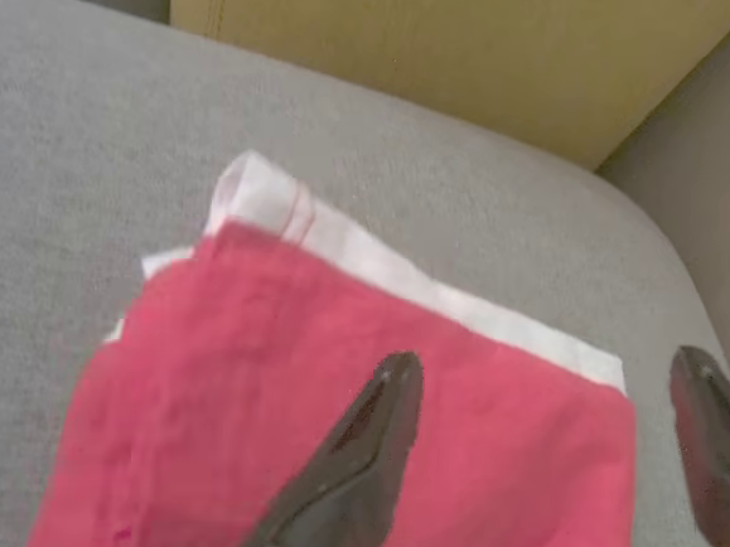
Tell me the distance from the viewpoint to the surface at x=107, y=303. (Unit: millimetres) 199 millimetres
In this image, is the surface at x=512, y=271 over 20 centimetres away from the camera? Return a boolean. true
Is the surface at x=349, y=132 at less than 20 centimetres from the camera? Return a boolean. false
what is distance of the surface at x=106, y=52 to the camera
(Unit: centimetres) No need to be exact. 26 centimetres
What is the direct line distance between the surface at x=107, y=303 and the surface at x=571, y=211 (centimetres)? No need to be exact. 22 centimetres
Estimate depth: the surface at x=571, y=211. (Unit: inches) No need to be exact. 13 inches
